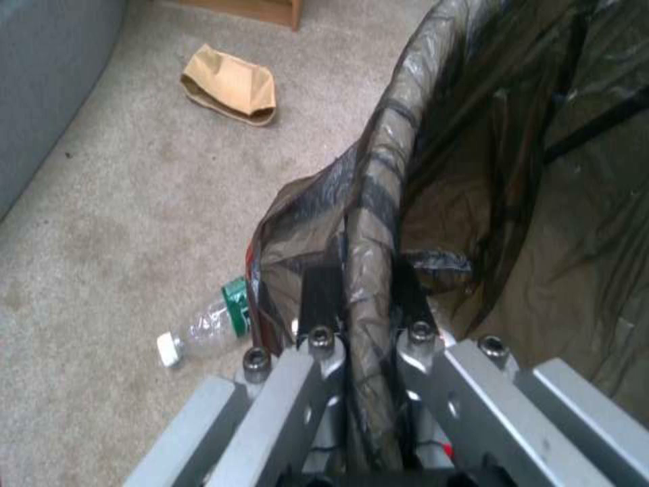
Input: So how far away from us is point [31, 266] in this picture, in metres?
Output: Depth: 0.489 m.
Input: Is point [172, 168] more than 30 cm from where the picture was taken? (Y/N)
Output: Y.
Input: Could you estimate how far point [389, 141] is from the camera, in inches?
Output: Looks like 4.7 in.
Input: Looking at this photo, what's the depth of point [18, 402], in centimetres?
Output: It's roughly 41.5 cm from the lens.
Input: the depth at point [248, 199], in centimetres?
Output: Looks like 60.8 cm.
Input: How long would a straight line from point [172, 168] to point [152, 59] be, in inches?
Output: About 10.4 in apart.
